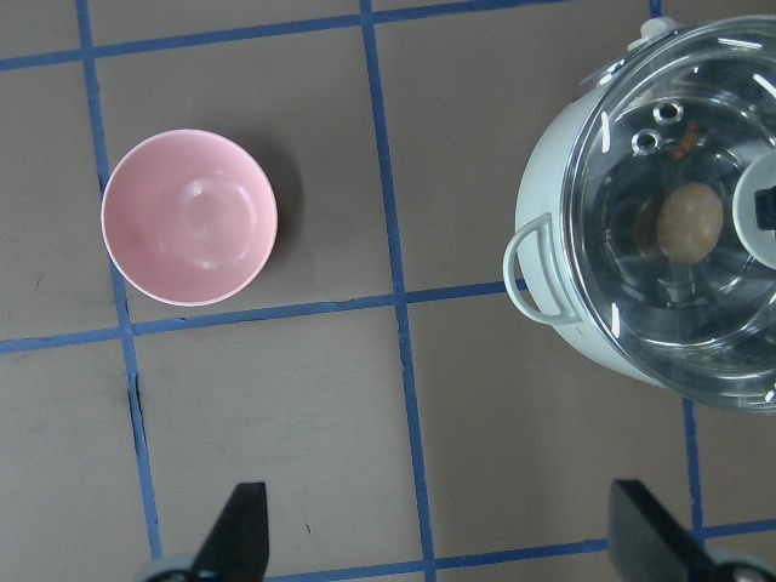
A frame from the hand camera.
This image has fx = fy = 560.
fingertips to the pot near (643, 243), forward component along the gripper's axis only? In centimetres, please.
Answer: 24.8 centimetres.
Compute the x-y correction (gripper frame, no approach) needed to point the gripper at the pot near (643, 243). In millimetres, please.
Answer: Right by 167 millimetres / up by 67 millimetres.
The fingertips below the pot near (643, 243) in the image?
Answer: Yes.
